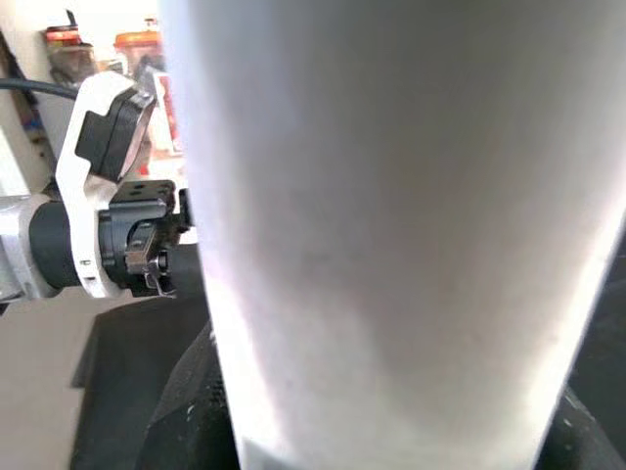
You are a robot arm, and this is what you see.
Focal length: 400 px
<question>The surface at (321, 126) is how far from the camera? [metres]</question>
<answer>0.043m or so.</answer>
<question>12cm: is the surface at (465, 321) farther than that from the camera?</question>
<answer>Nope.</answer>
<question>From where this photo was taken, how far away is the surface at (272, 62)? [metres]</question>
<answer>That's 0.041m.</answer>
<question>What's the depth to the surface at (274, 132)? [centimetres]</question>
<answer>4.4cm or so.</answer>
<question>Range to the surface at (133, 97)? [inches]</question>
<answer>Roughly 7.8in.</answer>
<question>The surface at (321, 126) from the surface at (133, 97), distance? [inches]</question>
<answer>Looks like 7.4in.</answer>
